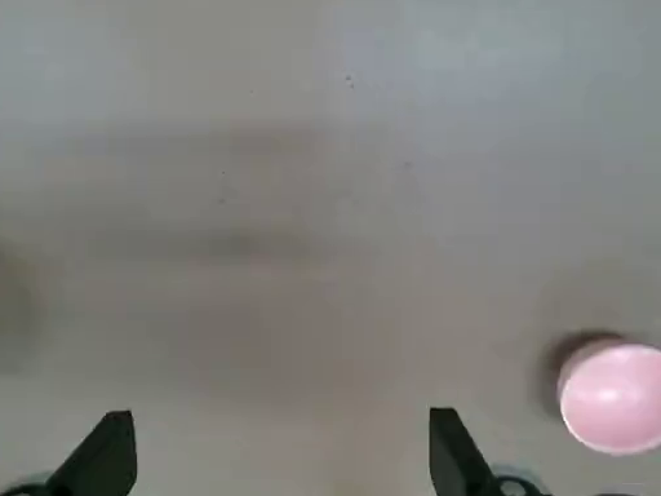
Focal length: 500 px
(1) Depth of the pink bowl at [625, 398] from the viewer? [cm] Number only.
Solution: 51.4
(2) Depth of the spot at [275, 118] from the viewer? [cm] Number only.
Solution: 48.5
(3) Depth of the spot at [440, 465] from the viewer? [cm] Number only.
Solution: 12.8
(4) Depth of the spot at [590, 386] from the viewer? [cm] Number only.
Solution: 51.6
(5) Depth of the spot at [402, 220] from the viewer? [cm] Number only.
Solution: 50.6
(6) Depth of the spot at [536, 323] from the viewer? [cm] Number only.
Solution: 52.7
